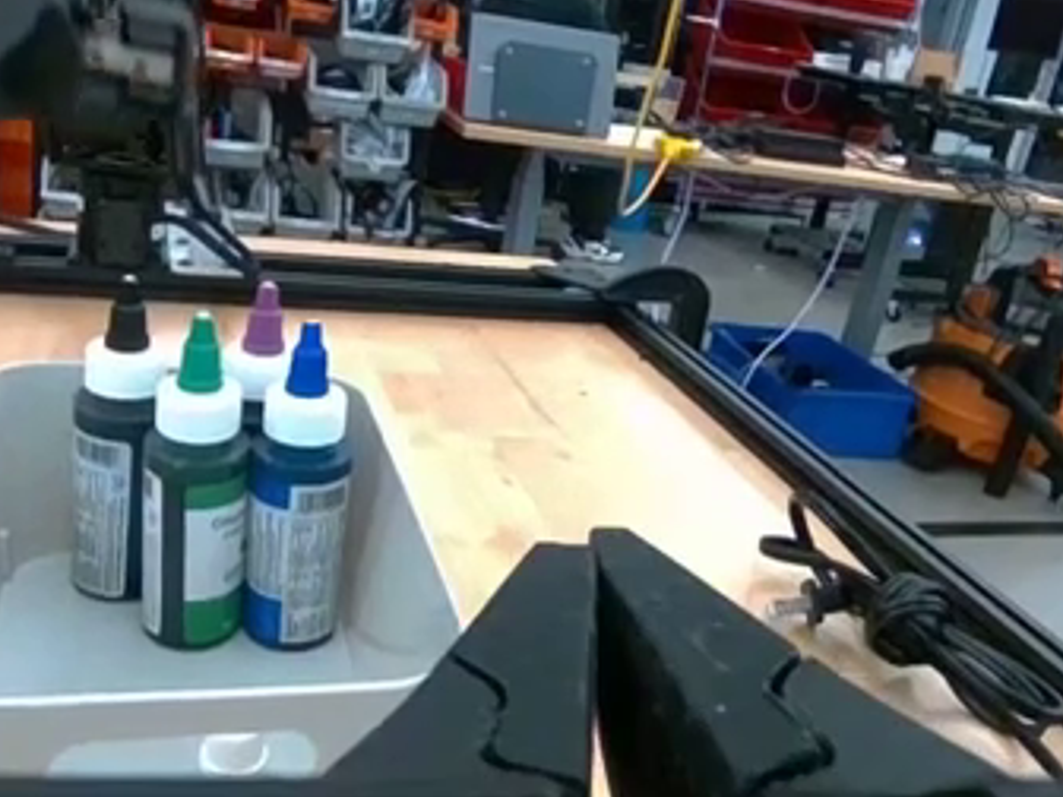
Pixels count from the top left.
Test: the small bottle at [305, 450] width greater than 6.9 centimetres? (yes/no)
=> No
